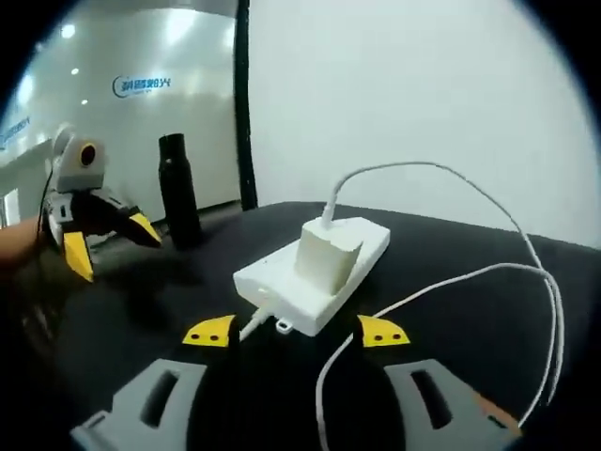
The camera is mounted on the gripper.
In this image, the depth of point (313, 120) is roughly 54.5 cm.
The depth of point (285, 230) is 39.8 cm.
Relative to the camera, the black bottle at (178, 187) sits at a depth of 30.2 cm.
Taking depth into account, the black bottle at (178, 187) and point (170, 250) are 12.7 cm apart.
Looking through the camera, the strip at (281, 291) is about 15.2 cm away.
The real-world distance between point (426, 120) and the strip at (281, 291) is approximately 46.1 cm.
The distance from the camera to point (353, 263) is 14.5 cm.
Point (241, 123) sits 73.3 cm from the camera.
